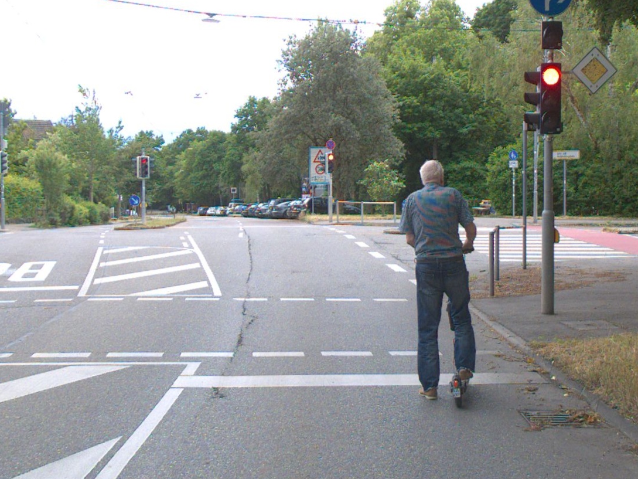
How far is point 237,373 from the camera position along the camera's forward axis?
8546 mm

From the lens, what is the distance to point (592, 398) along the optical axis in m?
7.37

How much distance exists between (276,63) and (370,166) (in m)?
9.69

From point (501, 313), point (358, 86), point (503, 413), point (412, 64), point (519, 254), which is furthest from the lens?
point (412, 64)

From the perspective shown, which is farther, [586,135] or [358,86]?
[358,86]

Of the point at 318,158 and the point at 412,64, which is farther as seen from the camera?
the point at 412,64

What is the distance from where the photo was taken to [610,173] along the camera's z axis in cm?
4249

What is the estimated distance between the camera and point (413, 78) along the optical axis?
6114 cm

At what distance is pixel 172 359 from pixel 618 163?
36.8 metres

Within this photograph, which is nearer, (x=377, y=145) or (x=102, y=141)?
(x=377, y=145)

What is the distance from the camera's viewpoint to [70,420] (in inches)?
266

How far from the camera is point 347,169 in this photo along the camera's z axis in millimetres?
52171

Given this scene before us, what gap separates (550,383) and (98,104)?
58048 mm

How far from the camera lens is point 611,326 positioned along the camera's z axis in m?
10.7

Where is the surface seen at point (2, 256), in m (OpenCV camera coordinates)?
(-7.38, 0.37, 22.67)

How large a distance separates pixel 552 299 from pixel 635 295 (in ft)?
4.07

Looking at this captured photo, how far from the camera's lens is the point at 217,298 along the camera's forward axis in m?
14.3

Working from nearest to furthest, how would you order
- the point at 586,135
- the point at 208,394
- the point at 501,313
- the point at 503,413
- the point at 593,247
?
the point at 503,413 → the point at 208,394 → the point at 501,313 → the point at 593,247 → the point at 586,135

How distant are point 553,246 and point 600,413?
19.5m

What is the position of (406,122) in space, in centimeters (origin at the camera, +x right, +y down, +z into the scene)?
(566, -722, 6085)

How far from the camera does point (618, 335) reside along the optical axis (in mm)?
9069

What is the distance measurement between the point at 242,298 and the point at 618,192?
3171 centimetres

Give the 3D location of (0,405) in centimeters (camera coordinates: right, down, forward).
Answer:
(-234, 117, 721)
